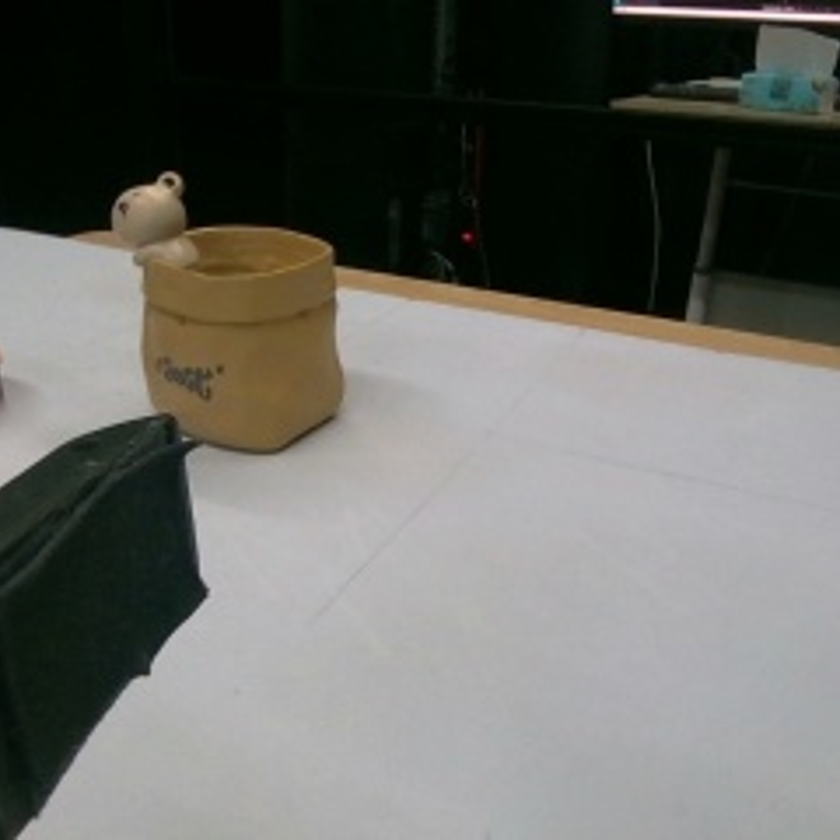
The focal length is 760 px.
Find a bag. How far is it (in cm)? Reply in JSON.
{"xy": [243, 334], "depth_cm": 29.2}
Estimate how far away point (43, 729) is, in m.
0.064
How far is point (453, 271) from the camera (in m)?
2.103
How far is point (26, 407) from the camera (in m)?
0.347
